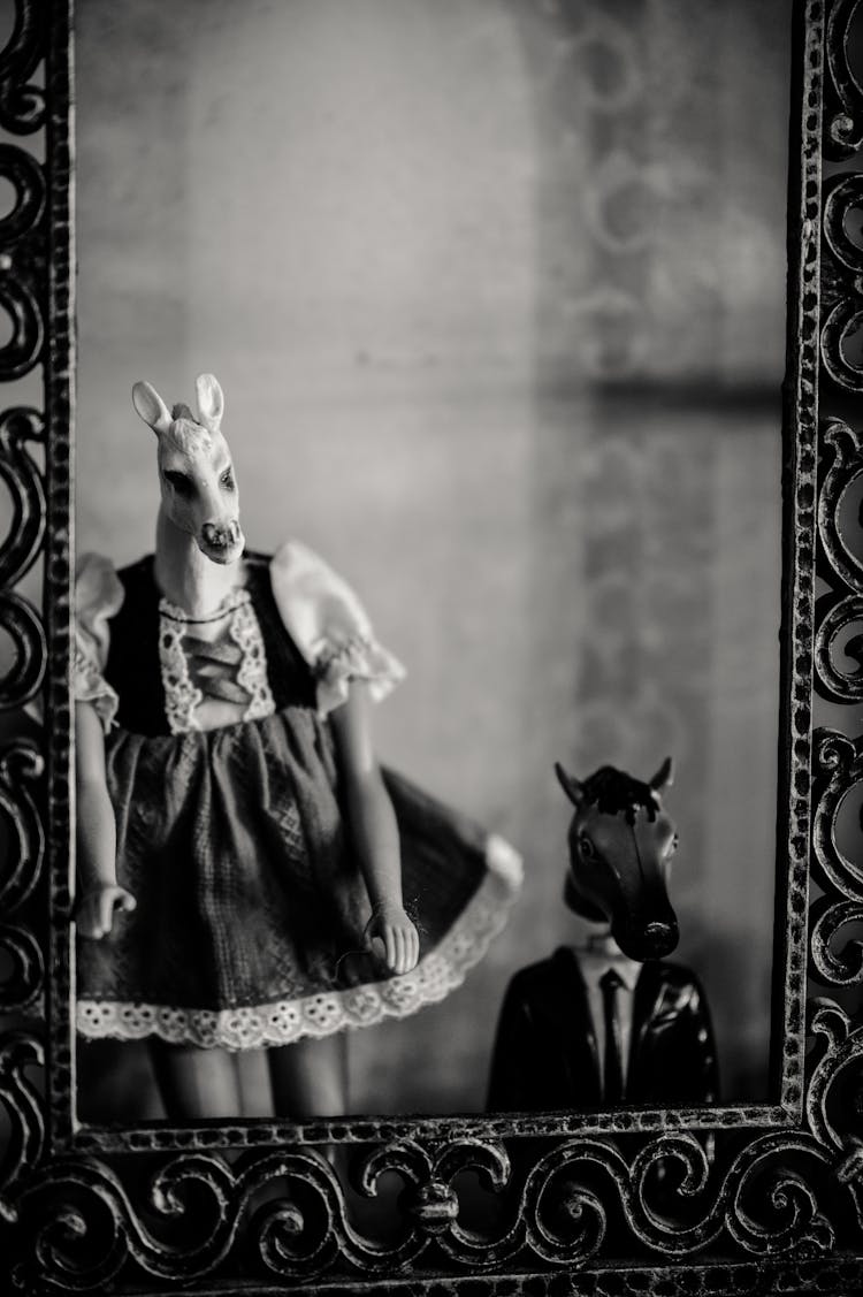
The estimate for the length of the dark horse head mask seen at (x=623, y=857) is 5cm.
The estimated depth of the small figurine in suit seen at (x=610, y=976) from the camera is 58cm.
For the dark horse head mask seen at (x=623, y=857), the width is 3cm.
The true width of the doll with animal head seen at (x=252, y=806) is 10cm.
The dark horse head mask seen at (x=623, y=857) has a depth from the camera of 57cm.
